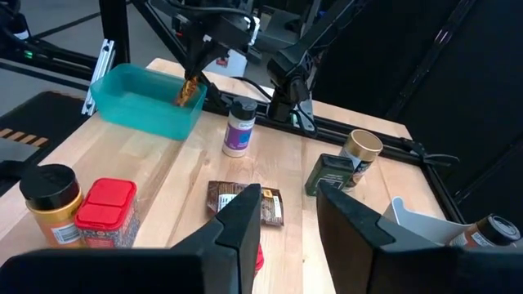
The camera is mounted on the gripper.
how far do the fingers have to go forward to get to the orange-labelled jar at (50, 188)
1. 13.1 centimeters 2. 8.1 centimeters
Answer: 1
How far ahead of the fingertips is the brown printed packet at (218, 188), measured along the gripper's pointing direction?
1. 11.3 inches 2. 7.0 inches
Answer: 1
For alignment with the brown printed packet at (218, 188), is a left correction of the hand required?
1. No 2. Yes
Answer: 2
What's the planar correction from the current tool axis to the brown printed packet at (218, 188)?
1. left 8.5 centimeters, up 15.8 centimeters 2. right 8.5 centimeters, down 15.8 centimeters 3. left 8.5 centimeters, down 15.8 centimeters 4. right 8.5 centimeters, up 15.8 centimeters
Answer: 3
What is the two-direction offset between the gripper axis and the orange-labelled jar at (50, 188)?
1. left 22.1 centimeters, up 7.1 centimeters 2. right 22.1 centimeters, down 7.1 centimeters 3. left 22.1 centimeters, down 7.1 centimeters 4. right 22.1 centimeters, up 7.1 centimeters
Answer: 3
